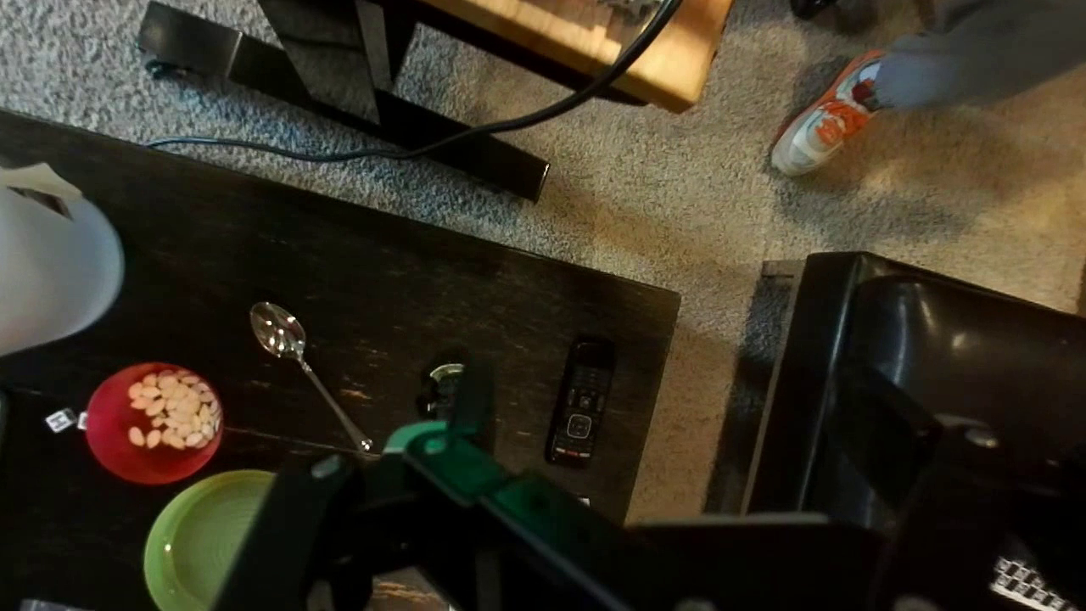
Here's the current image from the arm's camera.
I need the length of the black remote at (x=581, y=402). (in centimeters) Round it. Looks like 15 centimeters.
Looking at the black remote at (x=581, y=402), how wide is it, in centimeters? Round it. roughly 5 centimeters
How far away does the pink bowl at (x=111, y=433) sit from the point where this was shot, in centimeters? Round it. The pink bowl at (x=111, y=433) sits about 63 centimeters away.
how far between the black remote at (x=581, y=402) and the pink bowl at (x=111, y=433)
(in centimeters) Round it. I'd say 49 centimeters.
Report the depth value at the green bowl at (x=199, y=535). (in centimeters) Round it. The green bowl at (x=199, y=535) sits about 66 centimeters away.
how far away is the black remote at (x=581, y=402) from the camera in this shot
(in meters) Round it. 0.72 meters, roughly.
